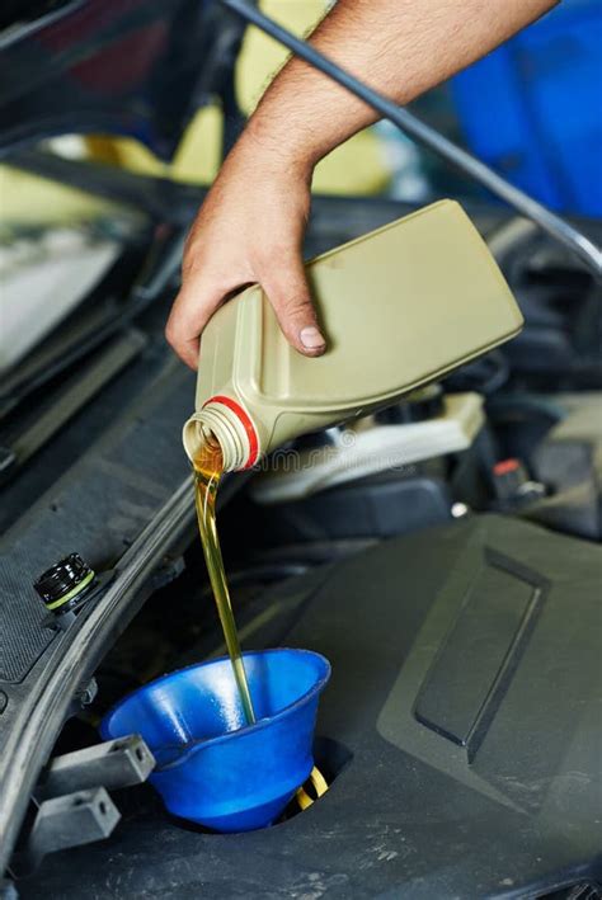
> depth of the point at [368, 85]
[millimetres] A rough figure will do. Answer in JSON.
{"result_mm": 1221}
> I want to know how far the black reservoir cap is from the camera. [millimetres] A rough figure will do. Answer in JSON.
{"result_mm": 1159}
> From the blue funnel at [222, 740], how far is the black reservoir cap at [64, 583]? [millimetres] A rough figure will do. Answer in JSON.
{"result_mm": 173}
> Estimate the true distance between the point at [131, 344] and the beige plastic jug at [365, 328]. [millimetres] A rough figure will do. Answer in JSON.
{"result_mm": 412}
